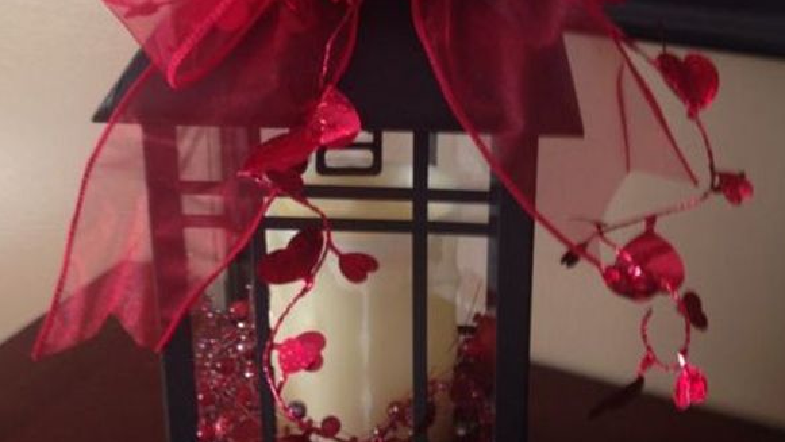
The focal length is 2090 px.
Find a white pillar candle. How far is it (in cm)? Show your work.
Position in the image: (369, 308)
Endpoints: (347, 435), (393, 162)
Apparent size = √((393 - 347)² + (435 - 162)²) = 277 px
Physical size ≈ 13.0 cm
Distance from the camera = focal length · physical size / apparent size = 2090 · 13.0 / 277 = 98.1 cm
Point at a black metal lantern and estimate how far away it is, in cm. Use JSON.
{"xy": [406, 377], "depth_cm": 98.8}
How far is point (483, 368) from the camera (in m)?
0.97
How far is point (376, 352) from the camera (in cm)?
98.5
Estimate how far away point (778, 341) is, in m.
1.22
